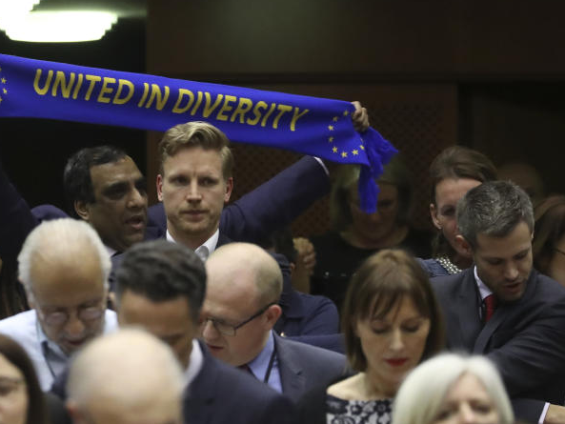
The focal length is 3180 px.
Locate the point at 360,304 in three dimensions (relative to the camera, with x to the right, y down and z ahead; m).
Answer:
(0.20, 0.23, 8.03)

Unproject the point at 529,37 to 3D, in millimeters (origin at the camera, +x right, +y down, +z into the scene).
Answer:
(1308, -924, 16892)

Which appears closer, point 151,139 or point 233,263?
point 233,263

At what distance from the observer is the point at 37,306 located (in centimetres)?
821

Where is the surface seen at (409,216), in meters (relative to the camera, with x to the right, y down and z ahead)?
(0.57, 0.02, 14.22)

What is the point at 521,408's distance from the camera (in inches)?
379

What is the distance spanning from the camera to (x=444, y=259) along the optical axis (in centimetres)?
1140

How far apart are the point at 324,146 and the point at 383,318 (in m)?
4.44

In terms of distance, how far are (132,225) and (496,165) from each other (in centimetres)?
653

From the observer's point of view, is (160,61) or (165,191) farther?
(160,61)

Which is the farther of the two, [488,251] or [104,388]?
[488,251]

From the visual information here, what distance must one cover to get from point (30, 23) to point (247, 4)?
1.89m

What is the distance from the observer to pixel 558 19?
55.4ft

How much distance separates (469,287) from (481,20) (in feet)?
23.0

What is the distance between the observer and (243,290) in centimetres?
885

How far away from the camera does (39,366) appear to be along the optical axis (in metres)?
8.59

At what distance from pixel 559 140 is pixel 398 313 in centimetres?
1199

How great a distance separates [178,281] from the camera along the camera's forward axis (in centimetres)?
740

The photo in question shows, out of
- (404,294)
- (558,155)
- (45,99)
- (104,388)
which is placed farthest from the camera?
(558,155)

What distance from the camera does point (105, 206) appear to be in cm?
1193

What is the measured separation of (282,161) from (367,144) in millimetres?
4617

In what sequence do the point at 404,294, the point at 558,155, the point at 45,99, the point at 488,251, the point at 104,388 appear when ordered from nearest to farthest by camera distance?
the point at 104,388 → the point at 404,294 → the point at 488,251 → the point at 45,99 → the point at 558,155

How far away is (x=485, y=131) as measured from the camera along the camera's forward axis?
1811 cm
